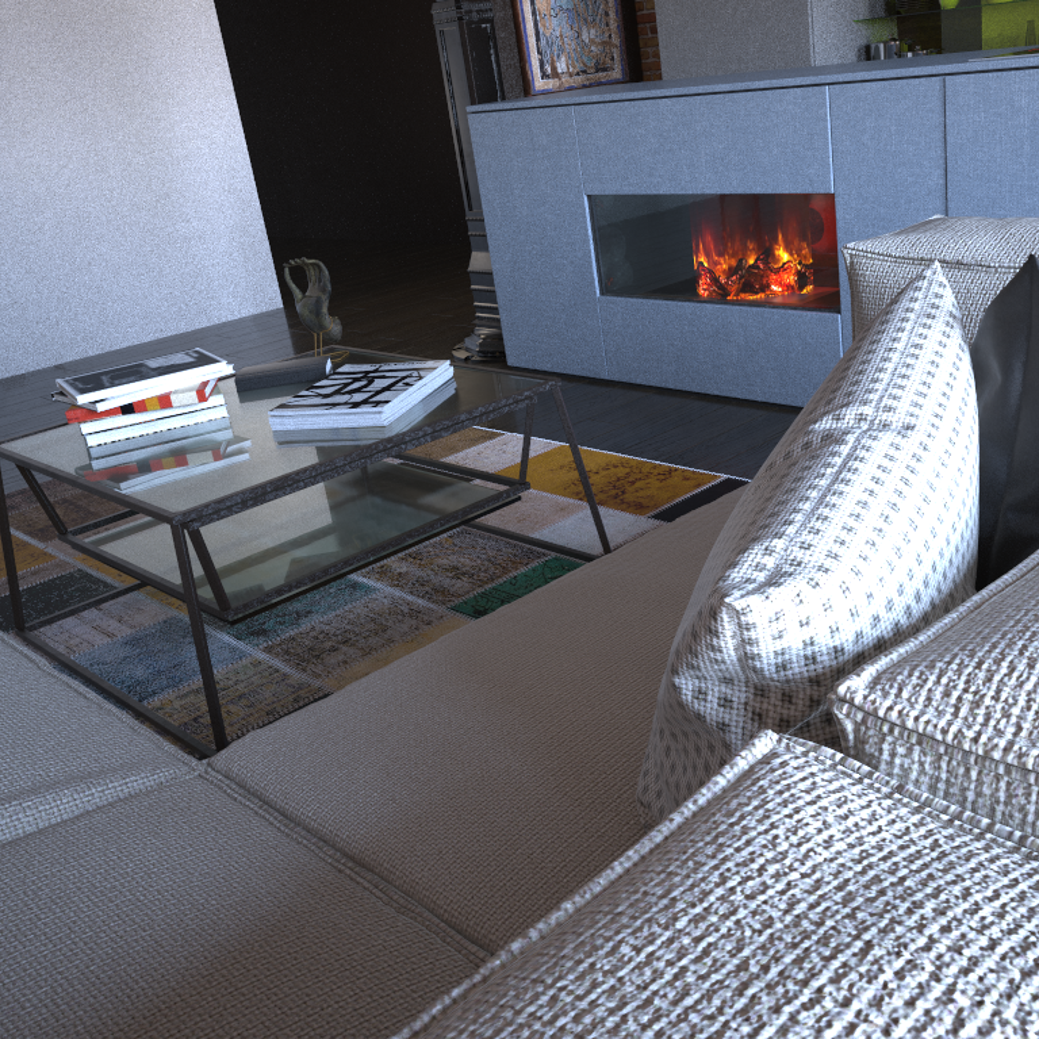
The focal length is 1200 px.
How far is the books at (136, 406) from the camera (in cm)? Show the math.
Edge pixels: (66, 418), (215, 388)
Physical span: about 28.0 cm
Span in the image = sqrt((215 - 66)^2 + (418 - 388)^2) = 152 px
Distance from the camera = focal length * physical span / span in the image = 1200 * 28.0 / 152 = 221.1 cm
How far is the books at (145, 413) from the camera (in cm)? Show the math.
Edge pixels: (71, 422), (217, 393)
Physical span: about 27.9 cm
Span in the image = sqrt((217 - 71)^2 + (422 - 393)^2) = 149 px
Distance from the camera = focal length * physical span / span in the image = 1200 * 27.9 / 149 = 224.7 cm
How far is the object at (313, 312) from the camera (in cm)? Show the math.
Edge pixels: (299, 258), (331, 344)
Physical span: about 19.2 cm
Span in the image = sqrt((331 - 299)^2 + (344 - 258)^2) = 92 px
Distance from the camera = focal length * physical span / span in the image = 1200 * 19.2 / 92 = 250.4 cm
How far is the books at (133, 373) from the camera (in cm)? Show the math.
Edge pixels: (64, 396), (225, 360)
Physical span: about 30.4 cm
Span in the image = sqrt((225 - 64)^2 + (396 - 360)^2) = 165 px
Distance from the camera = focal length * physical span / span in the image = 1200 * 30.4 / 165 = 221.1 cm
